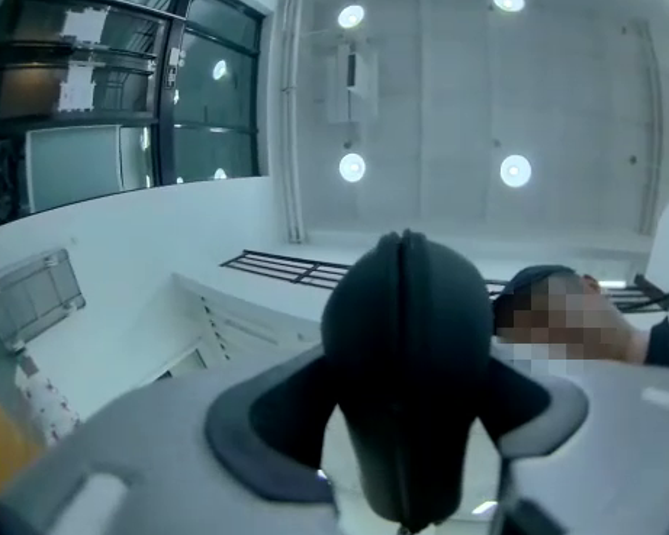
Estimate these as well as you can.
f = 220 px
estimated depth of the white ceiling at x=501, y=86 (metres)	2.22
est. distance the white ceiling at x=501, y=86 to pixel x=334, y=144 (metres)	3.28
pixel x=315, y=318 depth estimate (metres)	1.61
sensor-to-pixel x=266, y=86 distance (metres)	2.98
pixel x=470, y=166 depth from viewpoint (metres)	3.11
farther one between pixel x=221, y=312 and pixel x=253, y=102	pixel x=253, y=102
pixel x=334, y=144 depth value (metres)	3.74
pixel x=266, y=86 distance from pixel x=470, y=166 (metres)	3.87
